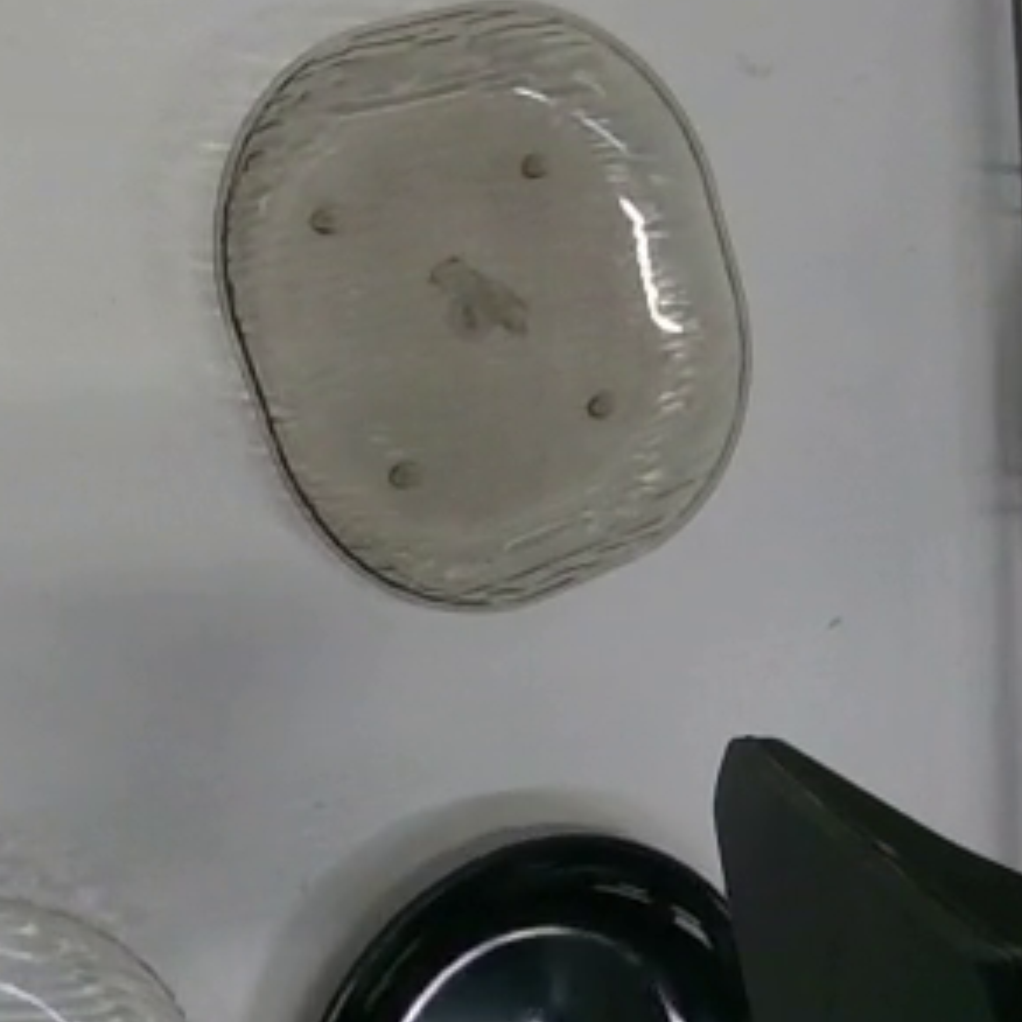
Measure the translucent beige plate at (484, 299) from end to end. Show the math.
Actual size ≈ 15.1 cm
Endpoints: (392, 21), (582, 578)
Size in the image = √((582 − 392)² + (578 − 21)²) = 589 px
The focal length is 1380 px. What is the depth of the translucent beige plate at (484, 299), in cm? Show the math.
Distance = focal length × actual size / size in the image = 1380 × 15.1 / 589 = 35.4 cm
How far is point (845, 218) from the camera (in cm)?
40.9
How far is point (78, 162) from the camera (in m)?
0.311
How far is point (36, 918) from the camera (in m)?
0.312
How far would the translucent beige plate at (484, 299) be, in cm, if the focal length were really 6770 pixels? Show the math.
Distance = focal length × actual size / size in the image = 6770 × 15.1 / 589 = 173.6 cm
